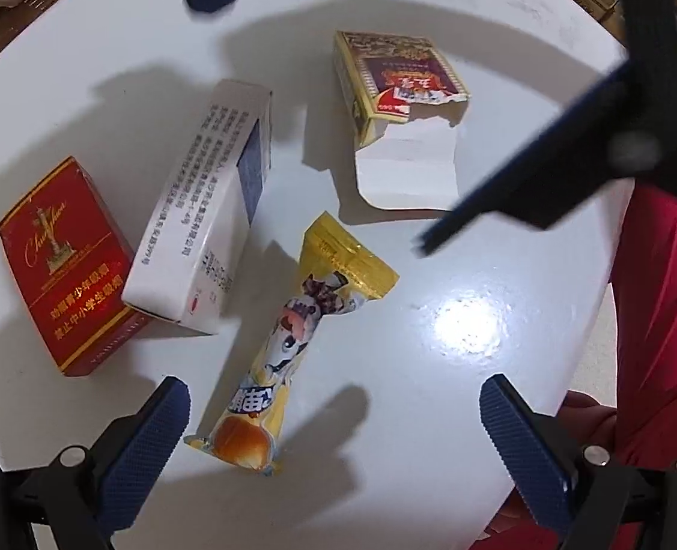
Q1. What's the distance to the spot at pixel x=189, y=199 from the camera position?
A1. Roughly 10.3 centimeters.

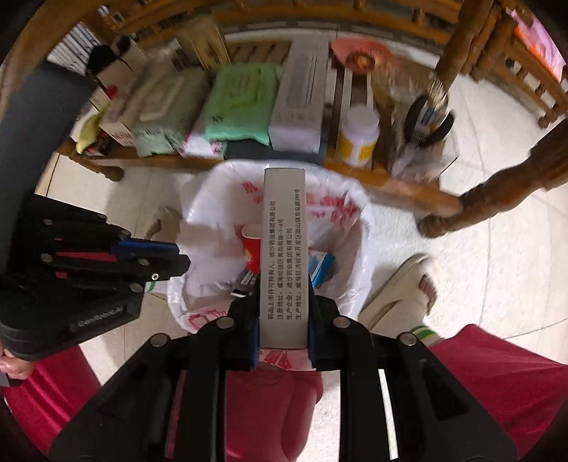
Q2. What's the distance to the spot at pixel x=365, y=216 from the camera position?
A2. Roughly 22.7 centimeters.

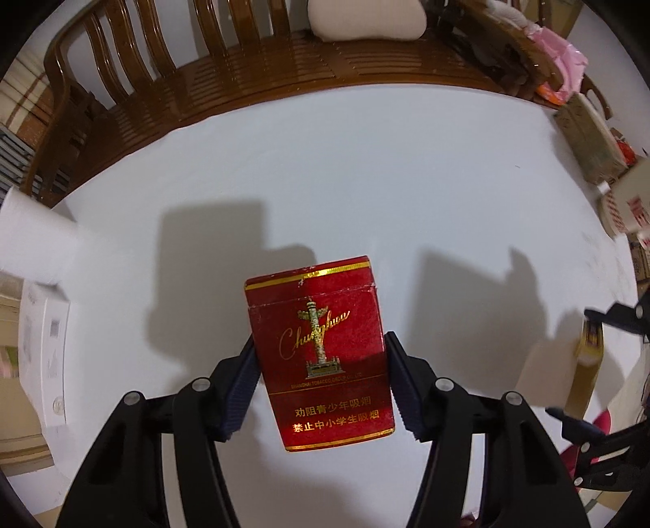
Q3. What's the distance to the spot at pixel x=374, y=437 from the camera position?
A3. Roughly 9.9 centimeters.

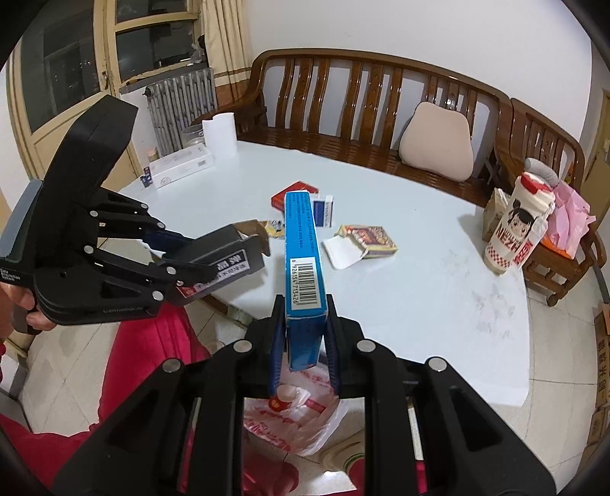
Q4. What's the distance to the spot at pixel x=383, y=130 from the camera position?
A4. Roughly 120.4 centimeters.

